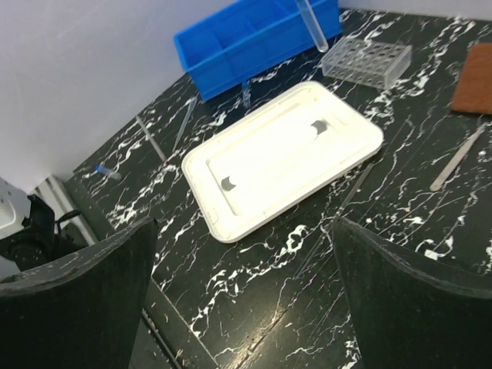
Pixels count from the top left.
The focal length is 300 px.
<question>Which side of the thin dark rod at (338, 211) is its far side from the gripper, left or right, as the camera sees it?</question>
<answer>right</answer>
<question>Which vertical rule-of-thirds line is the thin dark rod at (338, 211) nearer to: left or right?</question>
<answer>right</answer>
